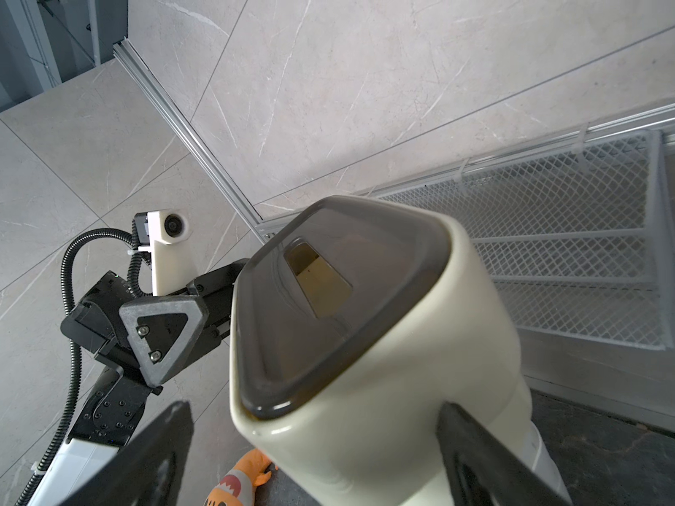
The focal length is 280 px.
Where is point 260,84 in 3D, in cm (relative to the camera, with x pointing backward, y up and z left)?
(-46.7, 26.1, 13.0)

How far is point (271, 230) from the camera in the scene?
787mm

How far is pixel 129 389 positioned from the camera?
0.261 metres

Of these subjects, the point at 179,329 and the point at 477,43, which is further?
the point at 477,43

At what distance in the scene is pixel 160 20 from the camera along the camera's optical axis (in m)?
0.509

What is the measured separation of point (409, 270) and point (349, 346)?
0.032 metres

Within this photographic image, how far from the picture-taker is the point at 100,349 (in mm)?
253

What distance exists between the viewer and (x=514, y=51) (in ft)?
0.868

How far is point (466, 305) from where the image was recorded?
0.093m

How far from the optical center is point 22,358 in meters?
0.525

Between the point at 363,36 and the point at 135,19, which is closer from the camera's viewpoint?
the point at 363,36

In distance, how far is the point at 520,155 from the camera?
0.298 m

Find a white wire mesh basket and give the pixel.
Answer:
(564, 263)

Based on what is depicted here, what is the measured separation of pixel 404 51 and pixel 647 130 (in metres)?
0.215

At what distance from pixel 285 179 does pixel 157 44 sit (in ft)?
1.182

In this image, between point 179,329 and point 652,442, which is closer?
point 179,329

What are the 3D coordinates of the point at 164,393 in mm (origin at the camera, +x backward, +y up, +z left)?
(-677, -326, 432)

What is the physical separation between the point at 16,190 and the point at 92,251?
0.540 ft
